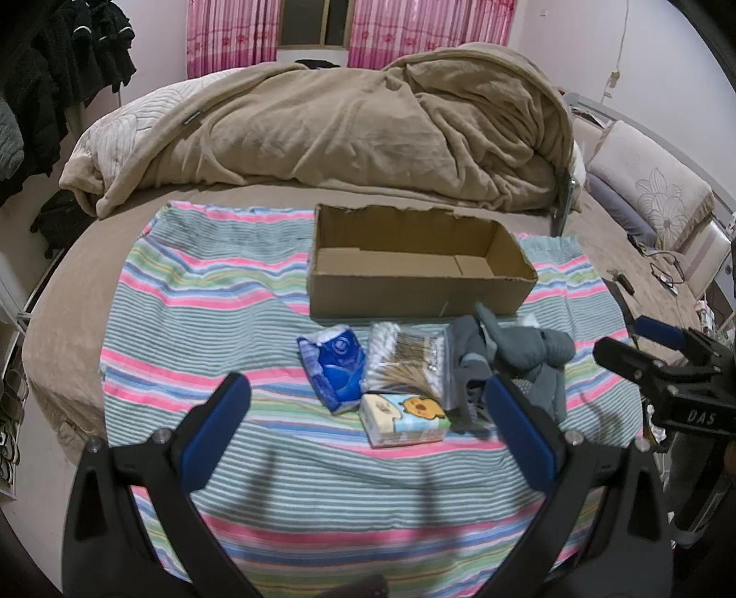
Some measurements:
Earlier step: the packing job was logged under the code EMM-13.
Please compute the straight-line distance between the cartoon at pixel x=405, y=417 and the open empty cardboard box at pixel x=416, y=295. Round it.

about 12 centimetres

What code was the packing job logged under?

EMM-13

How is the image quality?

The room is indoors and fairly evenly lit, with slightly soft detail and dark corners.

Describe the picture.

Gripper jaws face an open cardboard box and several small items laid out on a bed in a bedroom.

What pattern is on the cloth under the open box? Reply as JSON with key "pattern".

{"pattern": "stripes"}

Can you see whether the striped cloth at pixel x=206, y=295 or the cartoon at pixel x=405, y=417 is farther from the camera?

the striped cloth

For the heaped tan blanket at pixel x=350, y=133 and the open empty cardboard box at pixel x=416, y=295, how much farther from the camera is the first? Round it.

about 20 centimetres

How far is the blue packet at pixel x=334, y=364 from where the picture was taken? Round it.

about 23 centimetres

